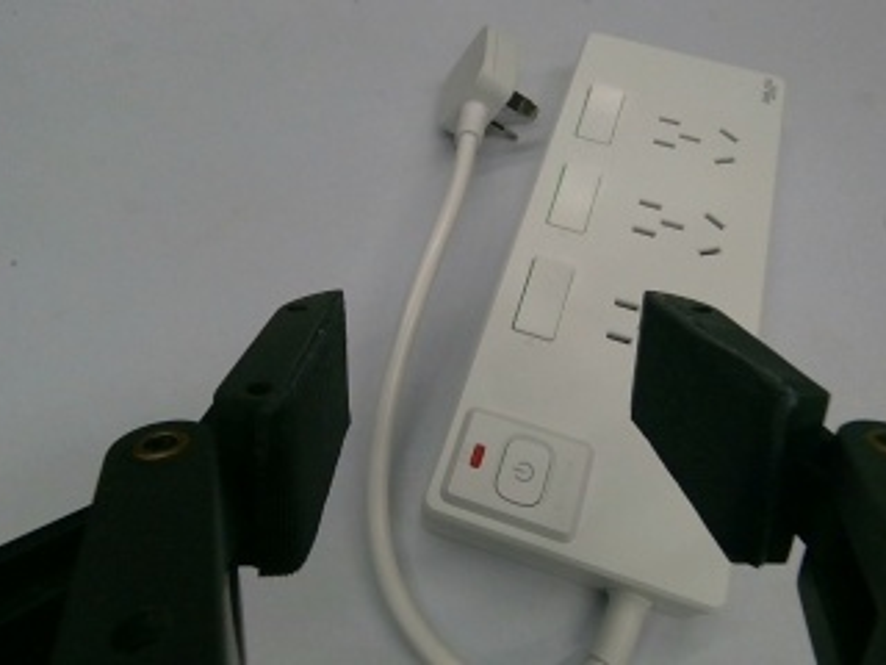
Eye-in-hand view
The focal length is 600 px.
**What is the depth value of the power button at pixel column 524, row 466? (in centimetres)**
17.0 centimetres.

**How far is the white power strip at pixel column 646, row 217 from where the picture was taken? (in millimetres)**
214 millimetres.

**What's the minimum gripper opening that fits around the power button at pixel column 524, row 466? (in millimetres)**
13 millimetres.

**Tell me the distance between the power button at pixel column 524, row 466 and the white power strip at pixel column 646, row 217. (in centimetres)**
10.3 centimetres.

